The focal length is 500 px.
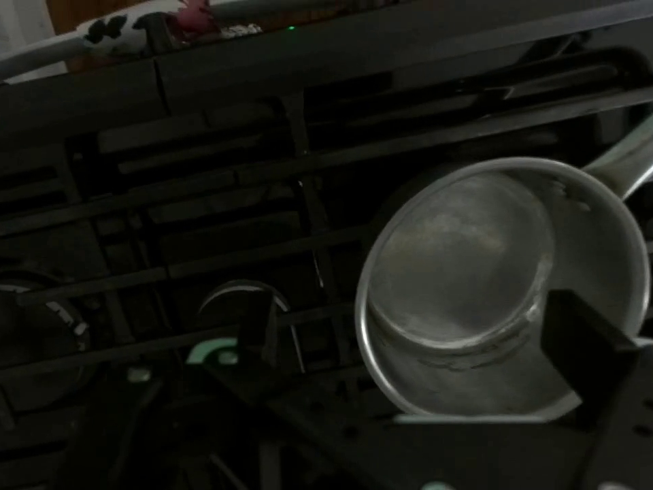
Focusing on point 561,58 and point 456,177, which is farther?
point 561,58

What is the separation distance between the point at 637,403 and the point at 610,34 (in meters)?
0.31

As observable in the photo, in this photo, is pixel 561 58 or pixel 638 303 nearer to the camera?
pixel 638 303

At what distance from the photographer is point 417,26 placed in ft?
0.95

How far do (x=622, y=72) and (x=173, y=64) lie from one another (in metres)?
0.29

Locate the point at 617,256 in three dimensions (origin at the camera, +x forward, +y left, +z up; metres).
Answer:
(0.269, -0.155, -0.006)

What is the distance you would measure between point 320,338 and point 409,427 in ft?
0.89

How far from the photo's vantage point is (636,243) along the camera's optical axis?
10.04 inches

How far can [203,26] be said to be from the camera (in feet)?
1.46

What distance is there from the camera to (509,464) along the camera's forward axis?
0.09 metres

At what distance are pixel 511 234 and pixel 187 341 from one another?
0.23 meters

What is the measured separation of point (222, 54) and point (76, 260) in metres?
0.20

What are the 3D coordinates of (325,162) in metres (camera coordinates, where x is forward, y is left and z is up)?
(0.310, 0.001, 0.051)

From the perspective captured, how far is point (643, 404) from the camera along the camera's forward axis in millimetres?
91

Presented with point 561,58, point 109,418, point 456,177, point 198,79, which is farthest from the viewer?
point 561,58

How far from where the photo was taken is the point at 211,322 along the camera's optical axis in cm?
38.7

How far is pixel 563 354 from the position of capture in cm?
14.8

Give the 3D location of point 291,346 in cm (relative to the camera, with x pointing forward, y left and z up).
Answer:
(36.3, 2.6, -7.4)

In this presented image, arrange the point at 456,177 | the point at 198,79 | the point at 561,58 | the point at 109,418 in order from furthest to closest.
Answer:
the point at 561,58, the point at 198,79, the point at 456,177, the point at 109,418

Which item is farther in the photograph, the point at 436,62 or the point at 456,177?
the point at 436,62

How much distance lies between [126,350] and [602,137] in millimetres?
351

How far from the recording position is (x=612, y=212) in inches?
9.92

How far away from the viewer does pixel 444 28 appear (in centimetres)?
28.9
